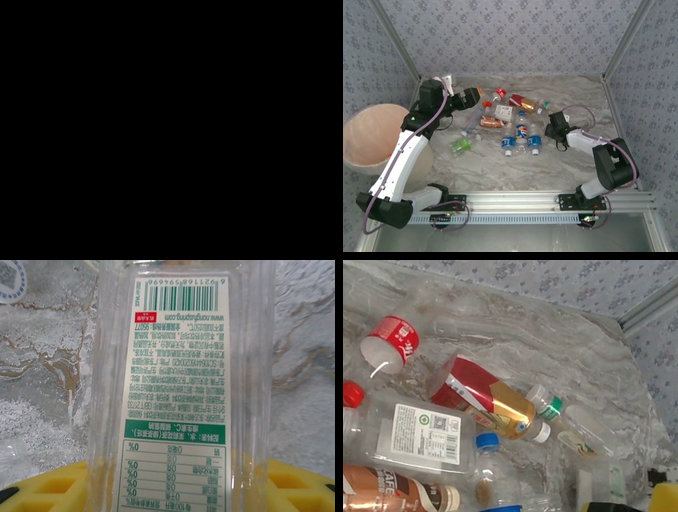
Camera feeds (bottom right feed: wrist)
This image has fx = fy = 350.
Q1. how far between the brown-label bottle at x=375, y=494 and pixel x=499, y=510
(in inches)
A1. Roughly 5.8in in a straight line.

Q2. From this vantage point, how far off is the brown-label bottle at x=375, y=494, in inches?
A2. Somewhere near 13.0in.

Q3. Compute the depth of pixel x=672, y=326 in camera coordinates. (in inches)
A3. I'd say 34.6in.

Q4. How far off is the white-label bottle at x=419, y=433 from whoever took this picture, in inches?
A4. Its depth is about 15.6in.

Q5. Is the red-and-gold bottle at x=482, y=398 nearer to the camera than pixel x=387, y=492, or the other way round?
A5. Pixel x=387, y=492, it seems.

